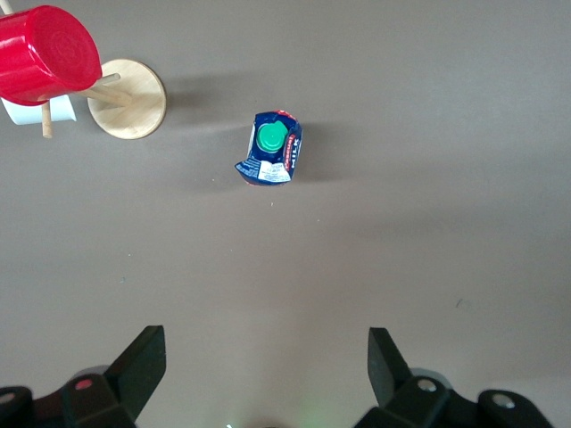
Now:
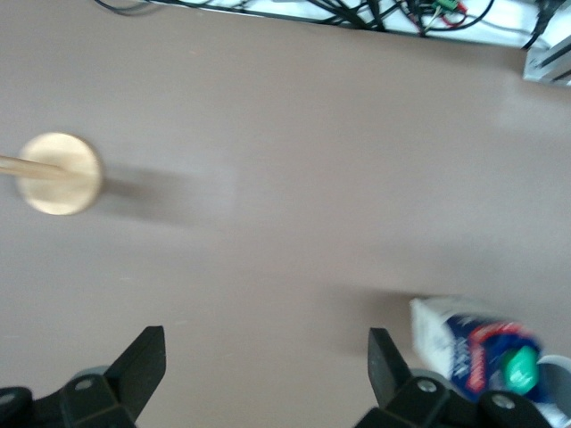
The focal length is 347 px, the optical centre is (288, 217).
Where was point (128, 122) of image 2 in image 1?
[175, 34]
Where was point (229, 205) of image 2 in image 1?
[288, 89]
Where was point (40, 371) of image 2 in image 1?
[164, 274]
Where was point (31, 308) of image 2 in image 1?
[139, 226]
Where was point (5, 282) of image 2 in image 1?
[110, 210]
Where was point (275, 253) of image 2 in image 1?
[337, 121]
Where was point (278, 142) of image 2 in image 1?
[317, 18]
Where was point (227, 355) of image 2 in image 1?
[316, 218]
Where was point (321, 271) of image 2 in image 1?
[379, 126]
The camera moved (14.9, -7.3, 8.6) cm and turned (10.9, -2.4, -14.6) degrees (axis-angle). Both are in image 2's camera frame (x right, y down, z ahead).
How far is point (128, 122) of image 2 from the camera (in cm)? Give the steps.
Same point in image 1: (175, 34)
Lens distortion: small
With the camera's turn undone = (175, 34) rotated by (-10.9, 2.4, 14.6) degrees = (236, 94)
Shift in x = 236 − 128 = 108 px
Pixels from centre = 236 − 288 = -52 px
Depth = (focal length × move right − pixels from centre × move ahead) / shift = (347 × 14.9 − (-52) × 8.6) / 108 = (5170.3 − (-447.2)) / 108 = 5617.5 / 108 = 52.0 cm
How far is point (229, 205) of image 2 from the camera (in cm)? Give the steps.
Same point in image 1: (288, 89)
Lens distortion: small
With the camera's turn undone = (288, 89) rotated by (-10.9, 2.4, 14.6) degrees = (325, 165)
Shift in x = 325 − 229 = 96 px
Pixels from centre = 325 − 288 = 37 px
Depth = (focal length × move right − pixels from centre × move ahead) / shift = (347 × 14.9 − 37 × 8.6) / 96 = (5170.3 − 318.2) / 96 = 4852.1 / 96 = 50.5 cm
